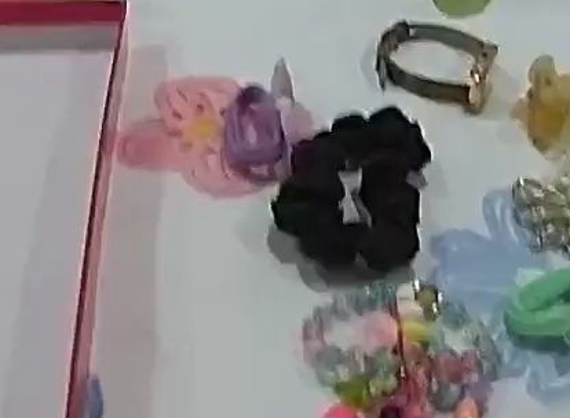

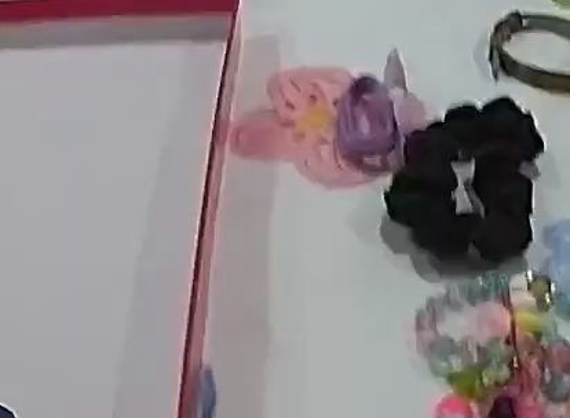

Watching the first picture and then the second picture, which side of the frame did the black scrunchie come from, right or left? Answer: left
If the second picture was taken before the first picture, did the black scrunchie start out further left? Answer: no
